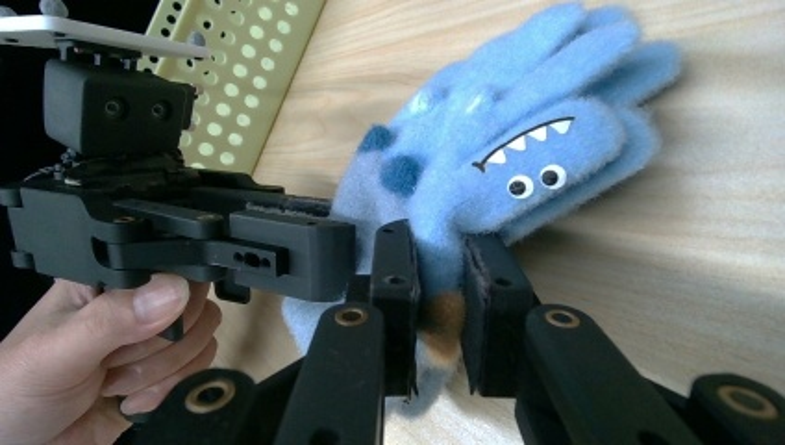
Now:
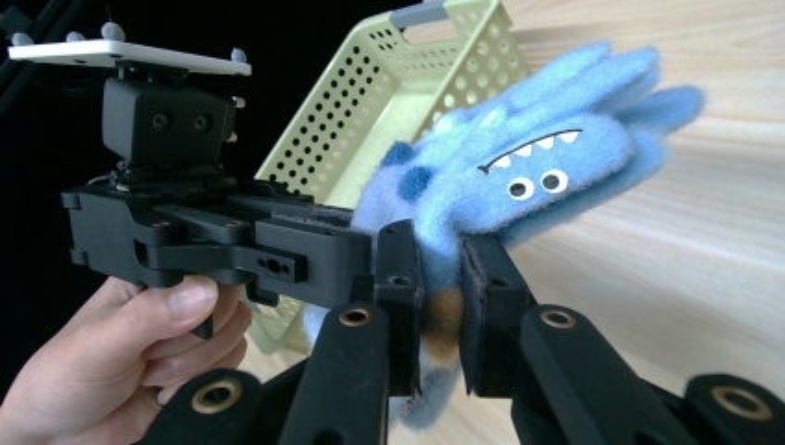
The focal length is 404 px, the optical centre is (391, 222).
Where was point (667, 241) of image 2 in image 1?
[421, 33]
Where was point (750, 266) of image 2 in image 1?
[473, 20]
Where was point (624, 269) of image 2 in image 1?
[391, 75]
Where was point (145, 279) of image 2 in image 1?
moved
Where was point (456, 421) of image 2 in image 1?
hidden
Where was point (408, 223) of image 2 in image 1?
moved
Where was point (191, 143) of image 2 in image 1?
moved
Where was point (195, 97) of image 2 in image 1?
moved
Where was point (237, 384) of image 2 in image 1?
on the gripper
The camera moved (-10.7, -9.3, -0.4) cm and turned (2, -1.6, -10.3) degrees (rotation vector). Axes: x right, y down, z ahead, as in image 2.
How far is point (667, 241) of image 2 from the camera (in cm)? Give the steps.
Match in image 1: (421, 33)
Lens distortion: small
Without the rotation = (421, 33) rotated by (-2, 1.6, 10.3) degrees = (463, 58)
Parallax in x = 463 - 667 = -204 px
Pixels from centre = 463 - 391 = 72 px
Depth = (focal length × move right - pixels from centre × move ahead) / parallax = (404 × (-10.7) - 72 × (-0.4)) / (-204) = (-4322.8 - (-28.8)) / (-204) = -4294 / (-204) = 21.0 cm
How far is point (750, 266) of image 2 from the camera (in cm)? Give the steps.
Match in image 1: (473, 20)
Lens distortion: small
Without the rotation = (473, 20) rotated by (-2, 1.6, 10.3) degrees = (517, 55)
Parallax in x = 517 - 750 = -233 px
Pixels from centre = 517 - 391 = 126 px
Depth = (focal length × move right - pixels from centre × move ahead) / parallax = (404 × (-10.7) - 126 × (-0.4)) / (-233) = (-4322.8 - (-50.4)) / (-233) = -4272.4 / (-233) = 18.3 cm
